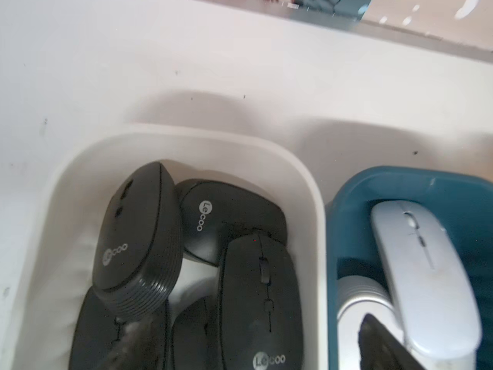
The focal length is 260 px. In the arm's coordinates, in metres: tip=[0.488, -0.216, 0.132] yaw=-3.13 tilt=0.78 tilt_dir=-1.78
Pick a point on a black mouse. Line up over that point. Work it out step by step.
Black mouse: at (255, 325)
Going straight down, the gripper lands at: (235, 301)
Offset right in the image ~ 0.011 m
Offset up in the image ~ -0.012 m
Image right, in the arm's axes = (cos(yaw), sin(yaw)) = (cos(-3.13), sin(-3.13)) = (-1.000, -0.012)
Image up, in the arm's axes = (-sin(yaw), cos(yaw)) = (0.012, -1.000)
Move = offset right * image right + offset up * image up = 0.011 * (-1.000, -0.012) + (-0.012) * (0.012, -1.000) = (-0.011, 0.012) m
Goal = tip + move = (0.488, -0.216) + (-0.011, 0.012) = (0.477, -0.204) m
Distance to move = sqrt((-0.011)**2 + 0.012**2) = 0.016 m
Lined up before moving (within 0.02 m)? 0.016 < 0.02, so yes
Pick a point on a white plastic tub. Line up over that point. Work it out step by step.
White plastic tub: at (249, 162)
Going straight down, the gripper lands at: (235, 301)
Offset right in the image ~ 0.009 m
Offset up in the image ~ 0.085 m
Image right, in the arm's axes = (cos(yaw), sin(yaw)) = (cos(-3.13), sin(-3.13)) = (-1.000, -0.012)
Image up, in the arm's axes = (-sin(yaw), cos(yaw)) = (0.012, -1.000)
Move = offset right * image right + offset up * image up = 0.009 * (-1.000, -0.012) + 0.085 * (0.012, -1.000) = (-0.008, -0.085) m
Goal = tip + move = (0.488, -0.216) + (-0.008, -0.085) = (0.480, -0.301) m
Distance to move = sqrt((-0.008)**2 + (-0.085)**2) = 0.085 m
Lined up before moving (within 0.02 m)? 0.085 >= 0.02, so no
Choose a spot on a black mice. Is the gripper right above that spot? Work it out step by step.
Black mice: at (139, 247)
Going straight down, the gripper lands at: (235, 301)
Offset right in the image ~ -0.057 m
Offset up in the image ~ 0.029 m
Image right, in the arm's axes = (cos(yaw), sin(yaw)) = (cos(-3.13), sin(-3.13)) = (-1.000, -0.012)
Image up, in the arm's axes = (-sin(yaw), cos(yaw)) = (0.012, -1.000)
Move = offset right * image right + offset up * image up = -0.057 * (-1.000, -0.012) + 0.029 * (0.012, -1.000) = (0.057, -0.028) m
Goal = tip + move = (0.488, -0.216) + (0.057, -0.028) = (0.545, -0.244) m
Distance to move = sqrt(0.057**2 + (-0.028)**2) = 0.064 m
Lined up (within 0.02 m)? 0.064 >= 0.02, so no
